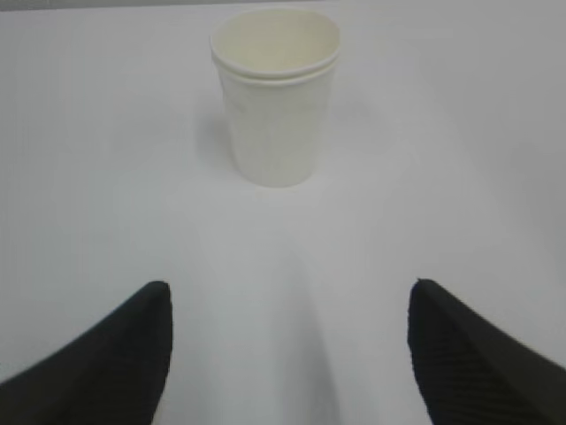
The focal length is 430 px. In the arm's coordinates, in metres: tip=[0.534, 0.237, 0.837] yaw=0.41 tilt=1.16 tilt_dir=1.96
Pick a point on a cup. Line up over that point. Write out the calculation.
Cup: pixel (279, 96)
Going straight down, the gripper lands at: (275, 417)
Gap right in the image ~ -0.005 m
Gap up in the image ~ 0.122 m
Image right, in the arm's axes = (cos(yaw), sin(yaw)) = (cos(0.41), sin(0.41)) = (0.917, 0.399)
Image up, in the arm's axes = (-sin(yaw), cos(yaw)) = (-0.399, 0.917)
Move = gap right * image right + gap up * image up = -0.005 * (0.917, 0.399) + 0.122 * (-0.399, 0.917) = (-0.053, 0.110) m
Target = tip + move = (0.534, 0.237) + (-0.053, 0.110) = (0.481, 0.347) m
Length of the move = sqrt((-0.053)**2 + 0.110**2) = 0.122 m
Lined up before moving (within 0.02 m)? 0.122 >= 0.02, so no
